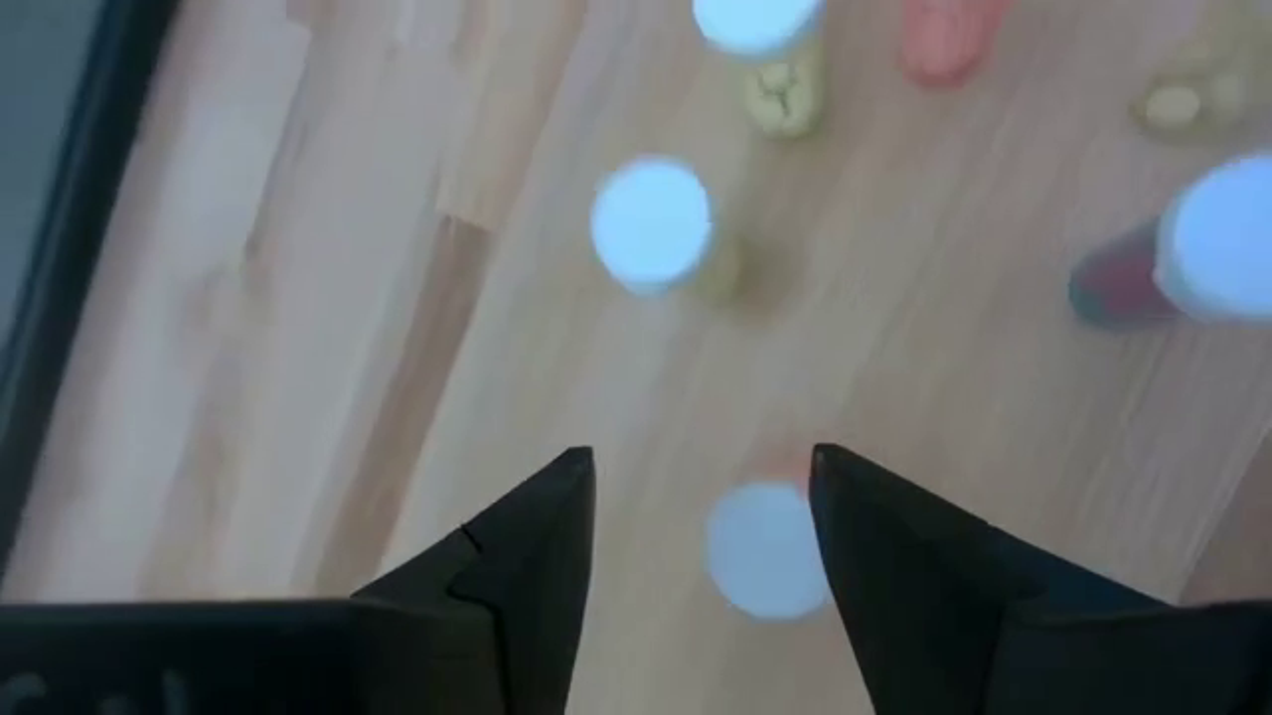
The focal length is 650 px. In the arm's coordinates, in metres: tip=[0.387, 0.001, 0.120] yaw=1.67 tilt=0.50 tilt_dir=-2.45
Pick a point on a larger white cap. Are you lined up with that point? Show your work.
Larger white cap: pixel (1213, 277)
Where the gripper would land: (764, 442)
Gap right in the image ≈ 0.084 m
Gap up in the image ≈ 0.034 m
Image right, in the arm's axes = (cos(yaw), sin(yaw)) = (cos(1.67), sin(1.67)) = (-0.099, 0.995)
Image up, in the arm's axes = (-sin(yaw), cos(yaw)) = (-0.995, -0.099)
Move = gap right × image right + gap up × image up = 0.084 × (-0.099, 0.995) + 0.034 × (-0.995, -0.099) = (-0.042, 0.080) m
Goal = tip + move = (0.387, 0.001) + (-0.042, 0.080) = (0.345, 0.081) m
Length of the move = √((-0.042)² + 0.080²) = 0.090 m
Lined up (within 0.02 m)? 0.090 ≥ 0.02, so no
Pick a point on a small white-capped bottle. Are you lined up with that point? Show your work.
Small white-capped bottle: pixel (770, 60)
Where the gripper would land: (764, 442)
Gap right in the image ≈ 0.010 m
Gap up in the image ≈ 0.085 m
Image right, in the arm's axes = (cos(yaw), sin(yaw)) = (cos(1.67), sin(1.67)) = (-0.099, 0.995)
Image up, in the arm's axes = (-sin(yaw), cos(yaw)) = (-0.995, -0.099)
Move = gap right × image right + gap up × image up = 0.010 × (-0.099, 0.995) + 0.085 × (-0.995, -0.099) = (-0.086, 0.002) m
Goal = tip + move = (0.387, 0.001) + (-0.086, 0.002) = (0.301, 0.003) m
Length of the move = √((-0.086)² + 0.002²) = 0.086 m
Lined up (within 0.02 m)? 0.086 ≥ 0.02, so no
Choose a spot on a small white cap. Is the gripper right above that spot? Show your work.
Small white cap: pixel (650, 209)
Where the gripper would land: (764, 442)
Gap right in the image ≈ -0.015 m
Gap up in the image ≈ 0.054 m
Image right, in the arm's axes = (cos(yaw), sin(yaw)) = (cos(1.67), sin(1.67)) = (-0.099, 0.995)
Image up, in the arm's axes = (-sin(yaw), cos(yaw)) = (-0.995, -0.099)
Move = gap right × image right + gap up × image up = -0.015 × (-0.099, 0.995) + 0.054 × (-0.995, -0.099) = (-0.052, -0.020) m
Goal = tip + move = (0.387, 0.001) + (-0.052, -0.020) = (0.335, -0.019) m
Length of the move = √((-0.052)² + (-0.020)²) = 0.056 m
Lined up (within 0.02 m)? 0.056 ≥ 0.02, so no
